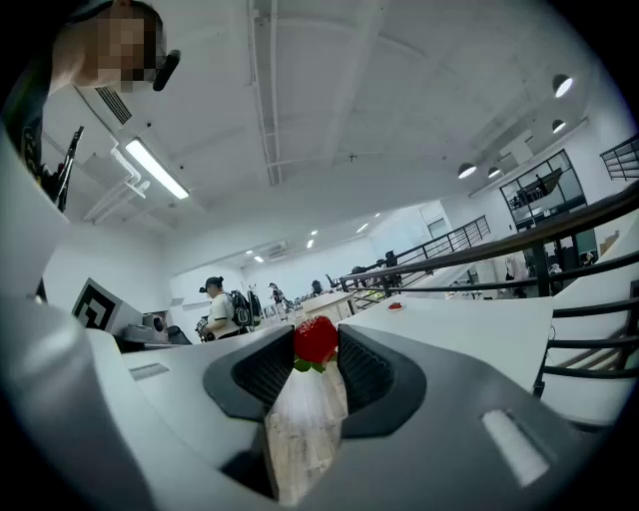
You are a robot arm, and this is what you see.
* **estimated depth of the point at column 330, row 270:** 6.17 m
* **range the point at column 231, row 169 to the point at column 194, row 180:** 0.71 m
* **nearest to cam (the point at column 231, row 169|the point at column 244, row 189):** The point at column 231, row 169
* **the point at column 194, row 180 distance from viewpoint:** 2.09 m
